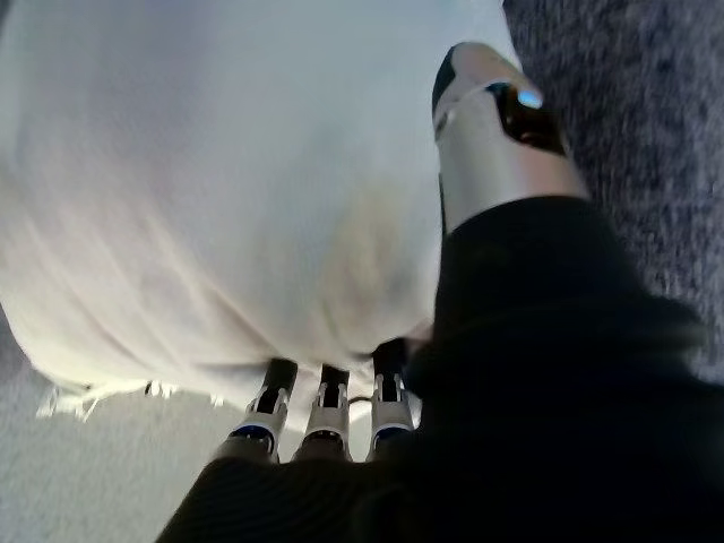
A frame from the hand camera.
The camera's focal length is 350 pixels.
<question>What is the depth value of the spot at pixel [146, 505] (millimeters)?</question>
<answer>272 mm.</answer>
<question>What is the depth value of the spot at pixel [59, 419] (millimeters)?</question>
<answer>249 mm.</answer>
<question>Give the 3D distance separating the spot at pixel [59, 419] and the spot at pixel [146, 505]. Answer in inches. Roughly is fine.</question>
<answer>4 in.</answer>
